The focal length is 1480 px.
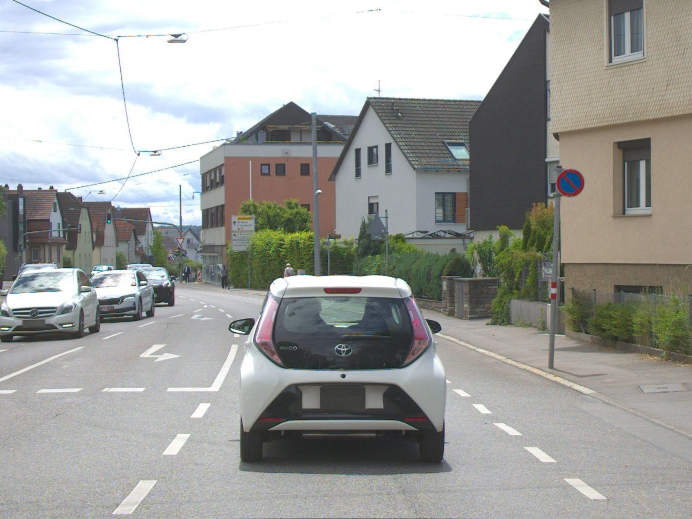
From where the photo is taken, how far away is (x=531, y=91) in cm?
5488

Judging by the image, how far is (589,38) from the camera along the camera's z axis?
1109 inches

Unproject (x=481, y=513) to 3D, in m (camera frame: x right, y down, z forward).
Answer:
(0.82, 1.53, 8.96)

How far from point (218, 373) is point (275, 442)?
989cm

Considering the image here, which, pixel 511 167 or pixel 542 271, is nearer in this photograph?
pixel 542 271

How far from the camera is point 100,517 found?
8711 mm

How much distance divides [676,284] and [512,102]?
1203 inches

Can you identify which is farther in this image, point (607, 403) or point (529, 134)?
point (529, 134)

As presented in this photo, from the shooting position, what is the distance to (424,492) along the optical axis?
32.7 feet

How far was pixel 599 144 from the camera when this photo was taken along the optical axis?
2818 centimetres

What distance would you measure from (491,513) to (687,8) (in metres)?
18.2

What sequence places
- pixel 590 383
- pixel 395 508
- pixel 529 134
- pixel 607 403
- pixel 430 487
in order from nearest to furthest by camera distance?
pixel 395 508 < pixel 430 487 < pixel 607 403 < pixel 590 383 < pixel 529 134

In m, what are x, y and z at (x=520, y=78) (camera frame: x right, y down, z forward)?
(6.52, -6.75, 55.45)

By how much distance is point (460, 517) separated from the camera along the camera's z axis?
8.68 m

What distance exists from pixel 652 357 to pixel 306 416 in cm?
1326

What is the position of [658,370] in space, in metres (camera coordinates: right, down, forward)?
(4.33, 1.53, 20.55)

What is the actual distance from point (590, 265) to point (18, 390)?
13573mm

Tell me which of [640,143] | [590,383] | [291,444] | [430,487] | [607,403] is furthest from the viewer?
[640,143]

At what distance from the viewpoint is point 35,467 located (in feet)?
36.2

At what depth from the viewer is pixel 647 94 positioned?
87.0ft

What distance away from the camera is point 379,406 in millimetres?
10921

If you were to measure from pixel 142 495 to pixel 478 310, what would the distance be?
32181 mm

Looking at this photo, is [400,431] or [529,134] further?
[529,134]
